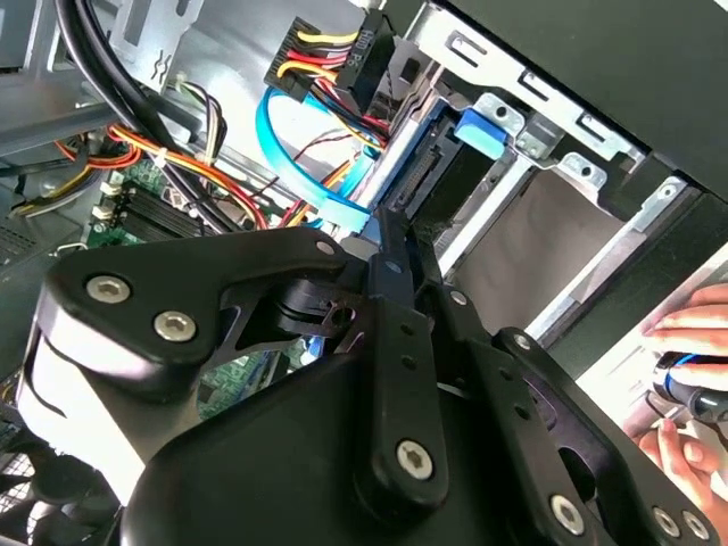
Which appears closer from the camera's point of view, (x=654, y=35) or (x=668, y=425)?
(x=654, y=35)

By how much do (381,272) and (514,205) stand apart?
21.0cm

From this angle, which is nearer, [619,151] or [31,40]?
[619,151]

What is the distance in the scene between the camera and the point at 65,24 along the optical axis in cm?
16.8

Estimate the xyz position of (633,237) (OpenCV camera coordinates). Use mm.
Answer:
(91, -11, 150)

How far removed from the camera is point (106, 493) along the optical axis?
1.075 feet

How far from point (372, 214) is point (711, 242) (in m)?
0.110

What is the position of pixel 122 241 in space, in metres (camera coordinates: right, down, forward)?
(-0.182, -0.022, 0.339)

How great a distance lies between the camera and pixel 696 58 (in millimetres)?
121

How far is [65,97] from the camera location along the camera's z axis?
0.226m

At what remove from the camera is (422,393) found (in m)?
0.077

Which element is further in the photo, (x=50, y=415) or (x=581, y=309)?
(x=581, y=309)

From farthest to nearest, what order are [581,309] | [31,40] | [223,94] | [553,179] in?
[223,94], [553,179], [31,40], [581,309]

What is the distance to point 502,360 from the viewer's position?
3.82 inches

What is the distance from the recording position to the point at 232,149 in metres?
0.319

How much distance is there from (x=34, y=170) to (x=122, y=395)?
33.3cm

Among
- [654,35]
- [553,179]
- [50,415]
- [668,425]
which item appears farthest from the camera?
[668,425]

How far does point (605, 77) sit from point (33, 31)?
0.214 meters

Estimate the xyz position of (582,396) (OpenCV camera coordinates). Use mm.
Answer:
(51, 29, 103)

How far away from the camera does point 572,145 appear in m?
0.149

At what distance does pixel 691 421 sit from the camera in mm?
386

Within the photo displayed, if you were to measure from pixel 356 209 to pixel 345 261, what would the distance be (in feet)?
0.143

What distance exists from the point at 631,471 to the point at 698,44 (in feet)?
0.367
